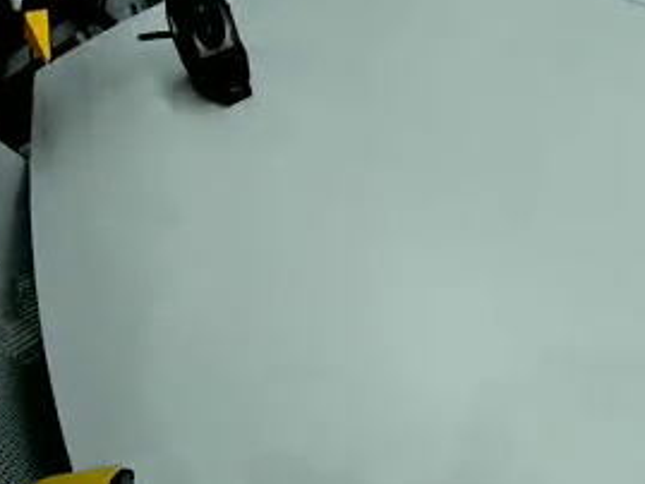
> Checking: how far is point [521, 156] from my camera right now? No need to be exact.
Around 10 inches.
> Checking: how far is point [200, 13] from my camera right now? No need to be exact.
Around 15 inches.
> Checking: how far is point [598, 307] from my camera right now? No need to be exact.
Around 8 inches.
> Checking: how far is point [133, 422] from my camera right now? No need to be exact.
Around 8 inches.
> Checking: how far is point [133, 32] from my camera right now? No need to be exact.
Around 23 inches.
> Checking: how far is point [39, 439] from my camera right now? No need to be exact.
Around 9 inches.
